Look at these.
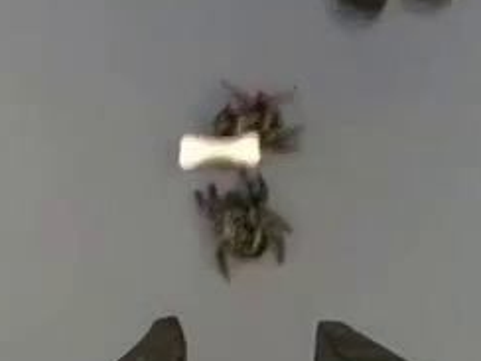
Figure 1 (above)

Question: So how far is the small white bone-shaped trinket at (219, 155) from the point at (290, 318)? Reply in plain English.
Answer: About 2.2 inches, straight-line.

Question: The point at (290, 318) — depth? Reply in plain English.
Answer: Roughly 7.5 inches from the viewpoint.

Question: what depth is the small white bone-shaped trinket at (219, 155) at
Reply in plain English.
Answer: It's 7.9 inches away.

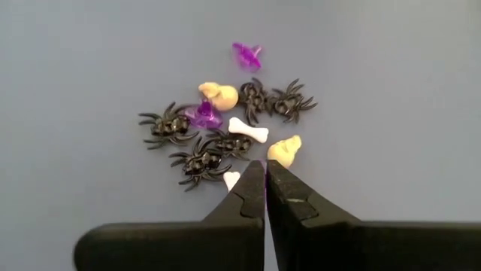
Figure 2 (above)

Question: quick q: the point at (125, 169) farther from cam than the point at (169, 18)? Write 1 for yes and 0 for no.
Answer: 0

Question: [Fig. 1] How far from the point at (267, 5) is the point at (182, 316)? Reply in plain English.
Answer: Best guess: 4.3 inches.

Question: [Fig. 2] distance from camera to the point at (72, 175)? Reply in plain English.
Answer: 4.9 inches.

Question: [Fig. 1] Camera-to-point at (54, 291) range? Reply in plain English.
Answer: Estimated at 7.2 inches.

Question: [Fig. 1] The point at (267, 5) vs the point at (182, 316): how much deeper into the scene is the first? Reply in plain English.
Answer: 1.4 inches.

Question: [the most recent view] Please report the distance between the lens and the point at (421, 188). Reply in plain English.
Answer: It's 6.4 inches away.

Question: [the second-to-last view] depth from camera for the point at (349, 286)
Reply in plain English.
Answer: Roughly 7.8 inches from the viewpoint.

